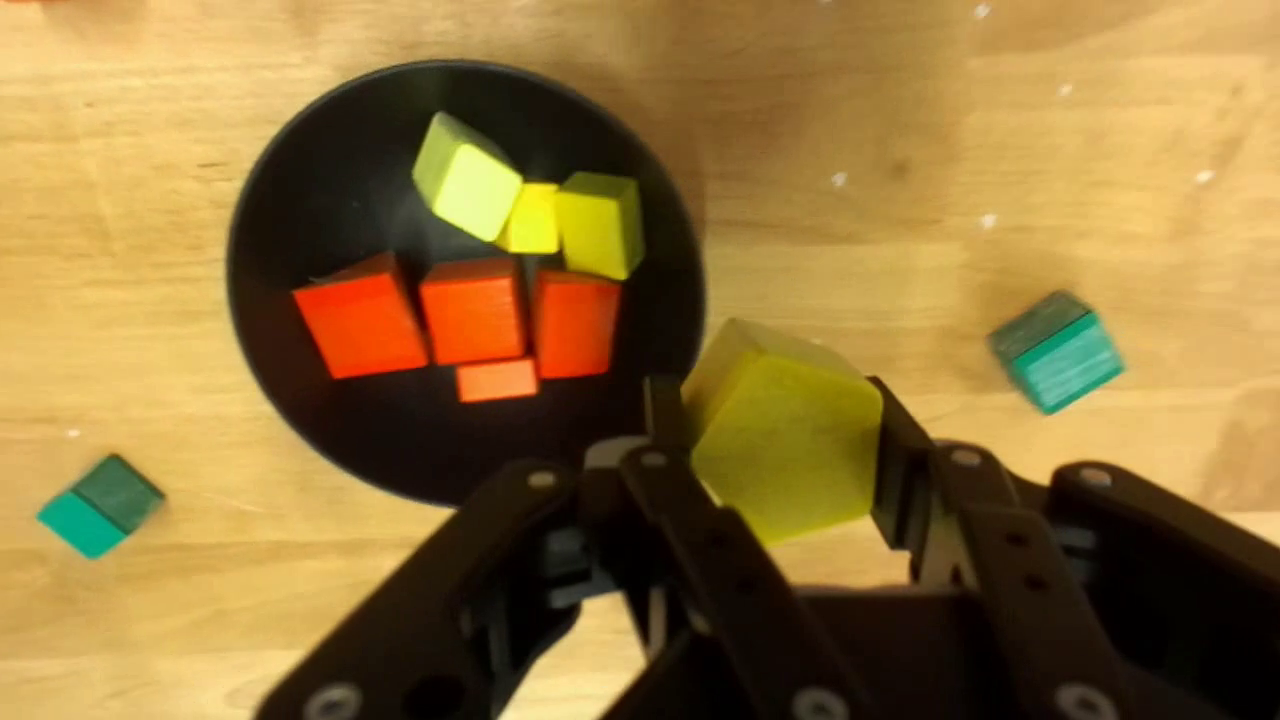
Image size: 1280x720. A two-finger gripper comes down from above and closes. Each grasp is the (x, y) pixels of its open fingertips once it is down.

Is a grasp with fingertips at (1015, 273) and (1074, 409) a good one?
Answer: Yes

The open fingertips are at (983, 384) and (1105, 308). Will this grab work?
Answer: Yes

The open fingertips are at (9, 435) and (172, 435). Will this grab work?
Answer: No

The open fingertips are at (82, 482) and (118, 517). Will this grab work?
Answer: No

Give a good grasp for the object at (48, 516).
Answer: [[53, 451], [143, 546]]

